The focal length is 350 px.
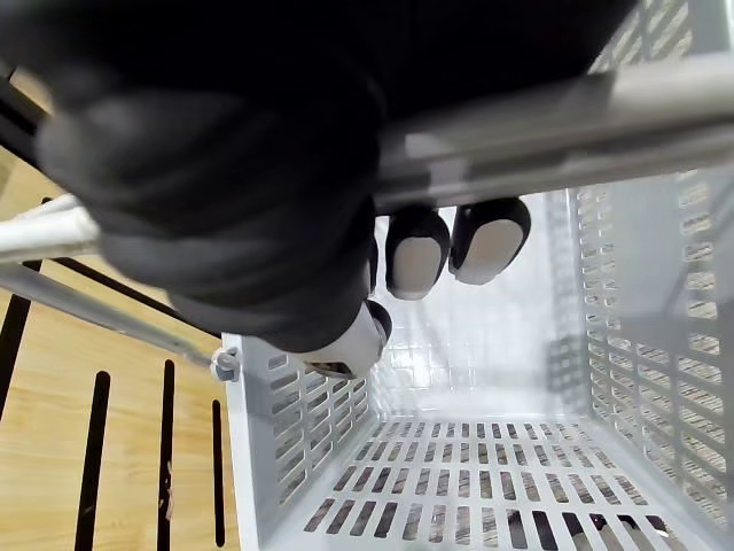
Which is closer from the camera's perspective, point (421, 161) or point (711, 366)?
point (421, 161)

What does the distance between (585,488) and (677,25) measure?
0.265m

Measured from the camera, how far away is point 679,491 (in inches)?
7.87

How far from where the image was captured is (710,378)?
0.174 meters

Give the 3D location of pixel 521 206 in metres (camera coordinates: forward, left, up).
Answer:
(0.085, -0.040, 0.021)

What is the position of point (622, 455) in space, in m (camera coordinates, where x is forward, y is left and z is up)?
(0.249, -0.192, -0.120)

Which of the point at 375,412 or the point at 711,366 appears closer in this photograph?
the point at 711,366

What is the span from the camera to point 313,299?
0.225 feet

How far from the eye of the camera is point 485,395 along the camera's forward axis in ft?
1.134

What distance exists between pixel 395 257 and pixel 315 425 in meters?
0.226

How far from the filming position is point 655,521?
19.2 cm

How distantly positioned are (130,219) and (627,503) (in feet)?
0.962

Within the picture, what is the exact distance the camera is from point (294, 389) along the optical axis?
265mm

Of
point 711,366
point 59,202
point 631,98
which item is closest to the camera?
point 631,98

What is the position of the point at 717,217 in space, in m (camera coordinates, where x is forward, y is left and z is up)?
(0.159, -0.168, 0.034)

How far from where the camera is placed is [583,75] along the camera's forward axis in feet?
0.174

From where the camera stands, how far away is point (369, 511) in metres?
0.243

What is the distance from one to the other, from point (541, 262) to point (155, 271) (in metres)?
0.341

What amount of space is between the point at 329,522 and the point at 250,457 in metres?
0.072

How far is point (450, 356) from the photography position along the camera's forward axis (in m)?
0.352

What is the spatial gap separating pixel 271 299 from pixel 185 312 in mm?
22

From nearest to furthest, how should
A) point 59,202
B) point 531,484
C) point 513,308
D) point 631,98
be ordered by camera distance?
point 631,98
point 59,202
point 531,484
point 513,308

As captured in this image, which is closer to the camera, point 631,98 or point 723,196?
point 631,98
